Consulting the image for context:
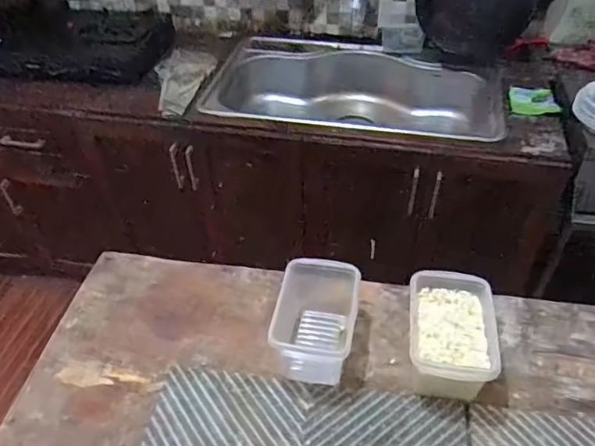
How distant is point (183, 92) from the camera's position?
4.948ft

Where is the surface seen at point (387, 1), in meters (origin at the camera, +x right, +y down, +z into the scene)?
(0.284, -0.700, 1.626)

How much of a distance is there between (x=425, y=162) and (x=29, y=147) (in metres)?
1.247

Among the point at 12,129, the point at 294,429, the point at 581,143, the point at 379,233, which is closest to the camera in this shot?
the point at 294,429

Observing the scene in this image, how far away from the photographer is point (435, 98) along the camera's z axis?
1693 mm

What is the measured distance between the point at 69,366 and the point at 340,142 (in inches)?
36.32

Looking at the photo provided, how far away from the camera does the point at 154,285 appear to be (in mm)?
850

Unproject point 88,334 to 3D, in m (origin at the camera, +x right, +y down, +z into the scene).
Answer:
(-0.316, 0.168, 0.780)

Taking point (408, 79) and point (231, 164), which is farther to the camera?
point (408, 79)

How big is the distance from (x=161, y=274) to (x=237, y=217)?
72.8cm

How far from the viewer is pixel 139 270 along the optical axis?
34.09 inches

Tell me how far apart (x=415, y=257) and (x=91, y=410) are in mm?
950

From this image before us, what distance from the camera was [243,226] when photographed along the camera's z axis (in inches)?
62.65

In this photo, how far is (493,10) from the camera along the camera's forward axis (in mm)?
1521

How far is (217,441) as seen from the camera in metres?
0.637

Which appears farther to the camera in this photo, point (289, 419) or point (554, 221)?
point (554, 221)

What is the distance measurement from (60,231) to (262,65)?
0.941 m

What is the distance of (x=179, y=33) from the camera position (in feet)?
5.910

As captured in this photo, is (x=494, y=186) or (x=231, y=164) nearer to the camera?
(x=494, y=186)

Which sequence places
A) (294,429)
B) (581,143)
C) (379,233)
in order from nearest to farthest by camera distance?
(294,429), (581,143), (379,233)

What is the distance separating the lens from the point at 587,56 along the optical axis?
4.956ft

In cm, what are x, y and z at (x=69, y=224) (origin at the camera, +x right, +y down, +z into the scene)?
(-81.7, 0.4, 185.2)

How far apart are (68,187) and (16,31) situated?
606 millimetres
